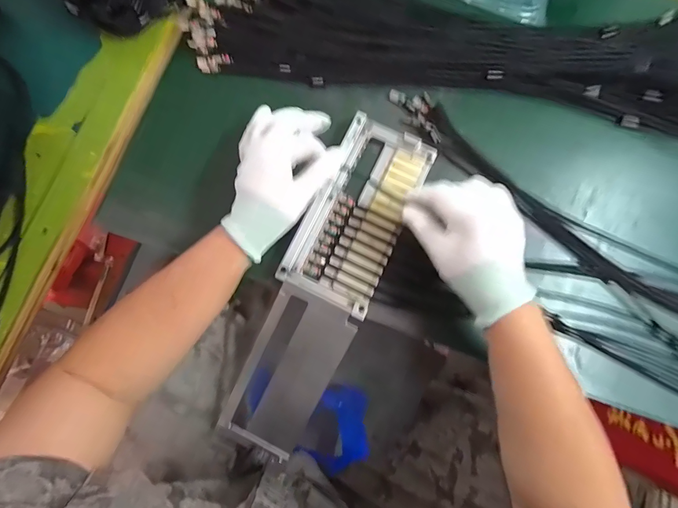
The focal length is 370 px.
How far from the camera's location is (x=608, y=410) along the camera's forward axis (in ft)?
2.365

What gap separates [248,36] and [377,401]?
88.4 cm

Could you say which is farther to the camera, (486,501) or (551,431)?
(486,501)

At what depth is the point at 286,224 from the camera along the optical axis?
35.1cm

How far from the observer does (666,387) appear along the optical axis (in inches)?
17.35

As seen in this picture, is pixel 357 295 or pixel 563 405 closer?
pixel 563 405

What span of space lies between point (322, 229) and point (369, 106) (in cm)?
15.8

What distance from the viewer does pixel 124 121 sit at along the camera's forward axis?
0.382 meters

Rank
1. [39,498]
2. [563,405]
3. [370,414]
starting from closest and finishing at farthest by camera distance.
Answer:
[39,498] → [563,405] → [370,414]

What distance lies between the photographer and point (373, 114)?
0.428 m

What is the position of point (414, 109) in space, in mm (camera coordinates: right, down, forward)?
(85, -168, 426)

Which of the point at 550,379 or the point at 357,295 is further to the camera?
the point at 357,295

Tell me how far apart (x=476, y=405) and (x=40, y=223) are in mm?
495

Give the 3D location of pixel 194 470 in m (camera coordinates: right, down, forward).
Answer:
(-0.166, 0.242, 0.430)

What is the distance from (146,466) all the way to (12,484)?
21.5cm

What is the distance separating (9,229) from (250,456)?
14.78 inches

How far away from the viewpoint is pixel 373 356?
99.7 centimetres

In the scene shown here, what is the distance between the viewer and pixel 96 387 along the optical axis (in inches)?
12.80

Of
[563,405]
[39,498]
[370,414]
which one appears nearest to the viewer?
[39,498]

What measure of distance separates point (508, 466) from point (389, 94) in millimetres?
392

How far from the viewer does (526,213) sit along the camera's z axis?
1.440ft

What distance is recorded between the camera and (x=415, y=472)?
448 mm

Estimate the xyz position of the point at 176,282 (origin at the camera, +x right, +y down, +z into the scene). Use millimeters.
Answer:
(-152, 25, 337)
